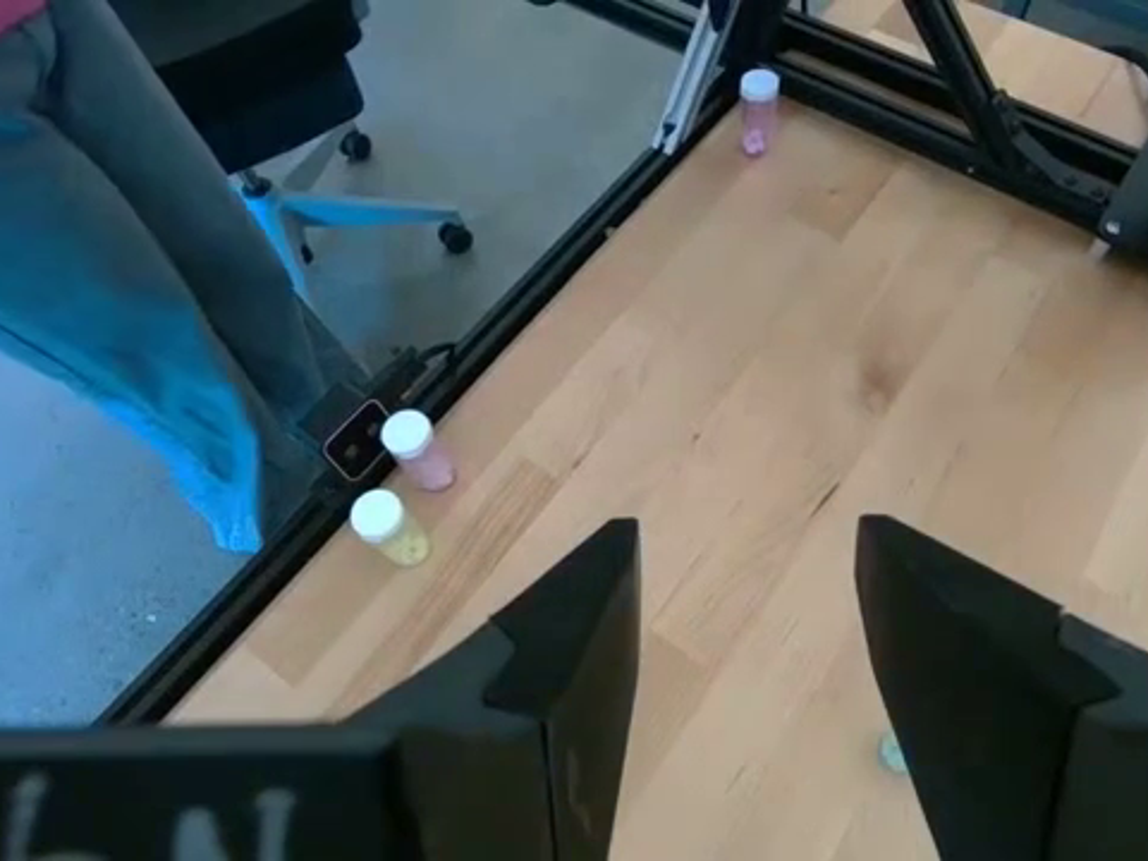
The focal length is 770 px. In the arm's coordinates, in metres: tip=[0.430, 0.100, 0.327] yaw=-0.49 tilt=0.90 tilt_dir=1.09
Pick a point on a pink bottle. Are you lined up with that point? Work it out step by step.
Pink bottle: at (407, 434)
Spot straight below the gripper: (716, 790)
Gap right in the image ≈ -0.169 m
Gap up in the image ≈ 0.173 m
Image right, in the arm's axes = (cos(yaw), sin(yaw)) = (cos(-0.49), sin(-0.49)) = (0.882, -0.471)
Image up, in the arm's axes = (-sin(yaw), cos(yaw)) = (0.471, 0.882)
Move = gap right · image right + gap up · image up = -0.169 · (0.882, -0.471) + 0.173 · (0.471, 0.882) = (-0.068, 0.232) m
Goal = tip + move = (0.430, 0.100) + (-0.068, 0.232) = (0.362, 0.332) m
Distance to move = √((-0.068)² + 0.232²) = 0.242 m
Lined up (within 0.02 m)? 0.242 ≥ 0.02, so no
